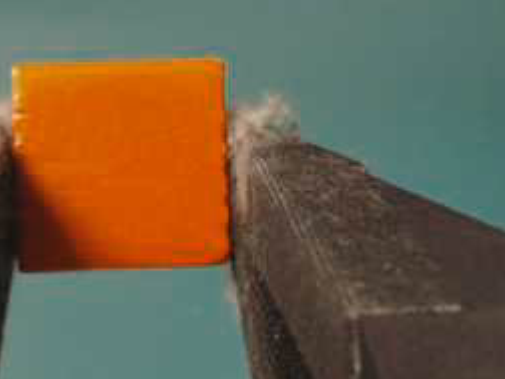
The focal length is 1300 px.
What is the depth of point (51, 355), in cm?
31.3
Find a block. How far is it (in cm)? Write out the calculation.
Pixel: (119, 163)
Endpoints: (119, 61), (124, 270)
Apparent size = √((124 − 119)² + (270 − 61)²) = 209 px
True size ≈ 2.5 cm
Depth = focal length × true size ÷ apparent size = 1300 × 2.5 ÷ 209 = 15.6 cm
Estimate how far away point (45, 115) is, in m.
0.155
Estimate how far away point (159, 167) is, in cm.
15.5
